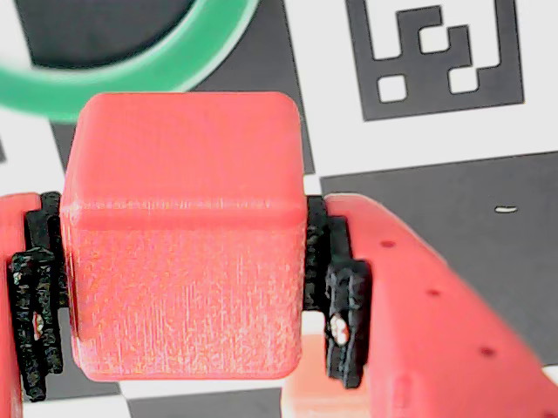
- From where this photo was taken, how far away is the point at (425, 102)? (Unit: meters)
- About 0.153 m.
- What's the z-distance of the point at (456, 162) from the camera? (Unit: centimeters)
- About 16.0 cm.
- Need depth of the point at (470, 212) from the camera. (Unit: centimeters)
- About 16.5 cm.
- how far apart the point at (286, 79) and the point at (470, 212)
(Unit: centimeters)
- About 6.6 cm.
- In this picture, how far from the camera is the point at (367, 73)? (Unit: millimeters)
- About 151 mm.
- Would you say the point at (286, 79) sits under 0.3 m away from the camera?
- Yes.
